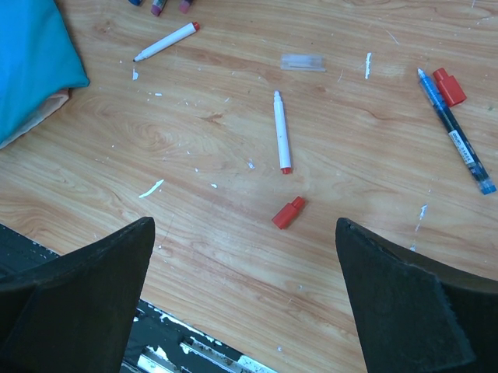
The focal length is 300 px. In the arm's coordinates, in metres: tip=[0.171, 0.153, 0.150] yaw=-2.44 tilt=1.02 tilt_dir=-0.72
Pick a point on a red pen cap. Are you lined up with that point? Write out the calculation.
Red pen cap: pixel (285, 215)
Going straight down, the gripper lands at: (274, 225)
Offset right in the image ≈ 0.011 m
Offset up in the image ≈ 0.009 m
Image right, in the arm's axes = (cos(yaw), sin(yaw)) = (cos(-2.44), sin(-2.44)) = (-0.764, -0.645)
Image up, in the arm's axes = (-sin(yaw), cos(yaw)) = (0.645, -0.764)
Move = offset right × image right + offset up × image up = 0.011 × (-0.764, -0.645) + 0.009 × (0.645, -0.764) = (-0.003, -0.014) m
Target = tip + move = (0.171, 0.153) + (-0.003, -0.014) = (0.168, 0.139) m
Distance to move = √((-0.003)² + (-0.014)²) = 0.014 m
Lined up (within 0.02 m)? 0.014 < 0.02, so yes
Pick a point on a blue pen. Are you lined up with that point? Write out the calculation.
Blue pen: pixel (454, 128)
Going straight down, the gripper lands at: (274, 225)
Offset right in the image ≈ 0.153 m
Offset up in the image ≈ 0.080 m
Image right, in the arm's axes = (cos(yaw), sin(yaw)) = (cos(-2.44), sin(-2.44)) = (-0.764, -0.645)
Image up, in the arm's axes = (-sin(yaw), cos(yaw)) = (0.645, -0.764)
Move = offset right × image right + offset up × image up = 0.153 × (-0.764, -0.645) + 0.080 × (0.645, -0.764) = (-0.065, -0.160) m
Target = tip + move = (0.171, 0.153) + (-0.065, -0.160) = (0.106, -0.007) m
Distance to move = √((-0.065)² + (-0.160)²) = 0.173 m
Lined up (within 0.02 m)? 0.173 ≥ 0.02, so no
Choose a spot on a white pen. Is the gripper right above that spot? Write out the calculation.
White pen: pixel (189, 29)
Going straight down, the gripper lands at: (274, 225)
Offset right in the image ≈ -0.092 m
Offset up in the image ≈ 0.212 m
Image right, in the arm's axes = (cos(yaw), sin(yaw)) = (cos(-2.44), sin(-2.44)) = (-0.764, -0.645)
Image up, in the arm's axes = (-sin(yaw), cos(yaw)) = (0.645, -0.764)
Move = offset right × image right + offset up × image up = -0.092 × (-0.764, -0.645) + 0.212 × (0.645, -0.764) = (0.207, -0.103) m
Target = tip + move = (0.171, 0.153) + (0.207, -0.103) = (0.378, 0.050) m
Distance to move = √(0.207² + (-0.103)²) = 0.231 m
Lined up (within 0.02 m)? 0.231 ≥ 0.02, so no
